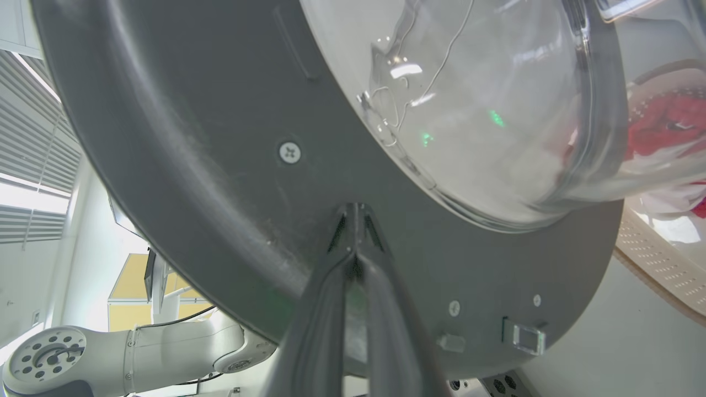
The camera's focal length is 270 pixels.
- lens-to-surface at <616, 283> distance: 0.454m
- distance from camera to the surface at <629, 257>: 0.365m
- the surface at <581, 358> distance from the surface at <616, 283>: 0.154m
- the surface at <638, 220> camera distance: 0.427m
